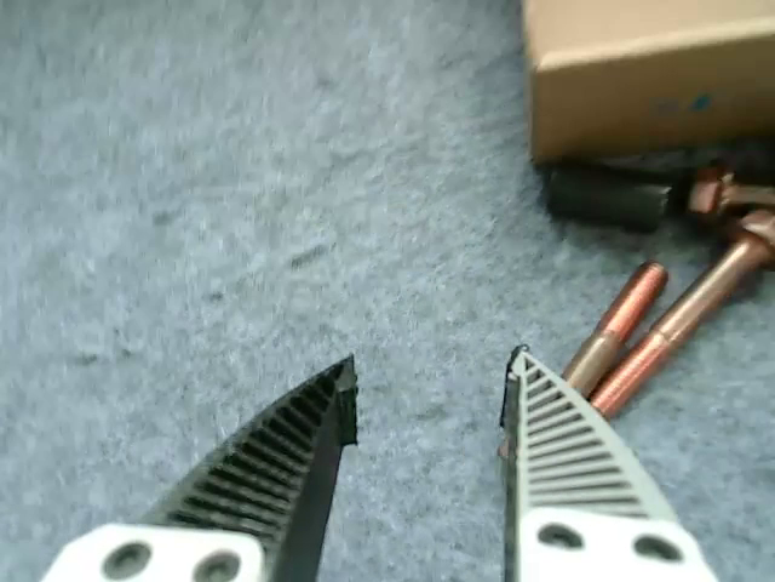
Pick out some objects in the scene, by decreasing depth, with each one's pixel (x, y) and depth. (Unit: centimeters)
black cylinder: [631, 199], 16.4 cm
copper bolt: [598, 352], 16.2 cm
copper bolt: [715, 195], 16.0 cm
copper bolt: [753, 235], 15.5 cm
cardboard box: [608, 76], 14.4 cm

